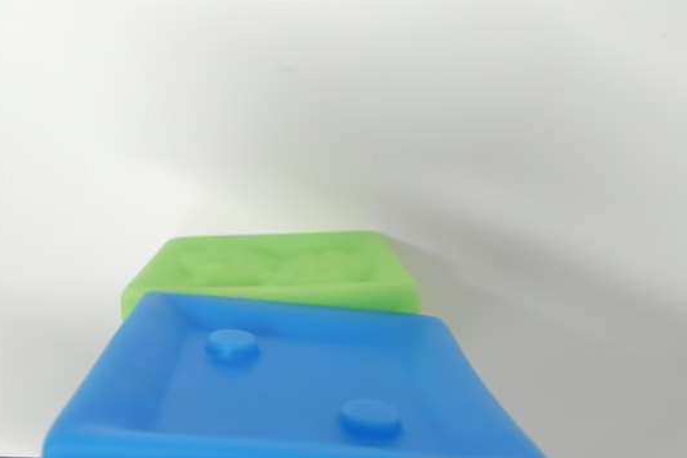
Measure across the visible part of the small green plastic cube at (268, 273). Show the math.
Physical span ~ 5.3 cm
Edge pixels: (137, 276), (408, 271)
Span in pixels = sqrt((408 - 137)**2 + (276 - 271)**2) = 271 px
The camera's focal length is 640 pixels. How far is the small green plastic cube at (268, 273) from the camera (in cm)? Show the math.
Depth = focal length * physical span / span in pixels = 640 * 5.3 / 271 = 12.5 cm
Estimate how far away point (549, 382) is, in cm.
17.4
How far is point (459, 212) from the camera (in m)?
0.161
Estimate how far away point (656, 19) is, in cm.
14.8
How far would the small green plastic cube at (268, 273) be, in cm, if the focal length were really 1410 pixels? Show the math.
Depth = focal length * physical span / span in pixels = 1410 * 5.3 / 271 = 27.6 cm
